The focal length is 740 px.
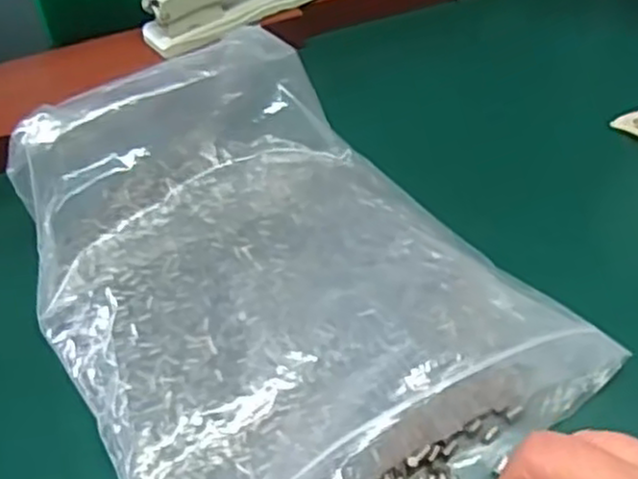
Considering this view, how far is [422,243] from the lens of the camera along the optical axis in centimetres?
36.0

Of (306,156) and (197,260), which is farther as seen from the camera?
(306,156)

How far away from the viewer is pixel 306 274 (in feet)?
1.165

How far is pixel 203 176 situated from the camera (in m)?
0.387

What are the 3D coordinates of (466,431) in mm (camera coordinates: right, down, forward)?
(57, 75, 297)

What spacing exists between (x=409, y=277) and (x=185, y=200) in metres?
0.120

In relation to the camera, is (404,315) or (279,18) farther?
(279,18)

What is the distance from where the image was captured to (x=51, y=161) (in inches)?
13.32

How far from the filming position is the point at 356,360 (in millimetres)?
319

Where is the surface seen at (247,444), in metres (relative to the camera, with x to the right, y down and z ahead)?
(-0.028, 0.079, 0.284)

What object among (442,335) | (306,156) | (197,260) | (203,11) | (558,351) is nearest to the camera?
(558,351)

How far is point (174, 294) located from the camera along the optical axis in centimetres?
34.7

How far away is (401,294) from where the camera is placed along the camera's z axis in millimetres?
342

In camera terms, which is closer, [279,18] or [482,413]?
[482,413]

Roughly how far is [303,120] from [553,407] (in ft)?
0.637

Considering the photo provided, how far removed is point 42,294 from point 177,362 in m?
0.074

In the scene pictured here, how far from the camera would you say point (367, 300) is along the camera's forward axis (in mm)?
342

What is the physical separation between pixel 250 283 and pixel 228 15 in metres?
0.207

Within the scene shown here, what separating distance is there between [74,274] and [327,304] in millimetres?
119

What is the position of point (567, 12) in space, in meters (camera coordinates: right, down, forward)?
(0.170, -0.157, 0.539)

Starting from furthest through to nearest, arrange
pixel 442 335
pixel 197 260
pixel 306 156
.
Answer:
1. pixel 306 156
2. pixel 197 260
3. pixel 442 335

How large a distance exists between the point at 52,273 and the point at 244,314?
9.2 centimetres

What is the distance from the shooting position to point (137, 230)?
0.362m
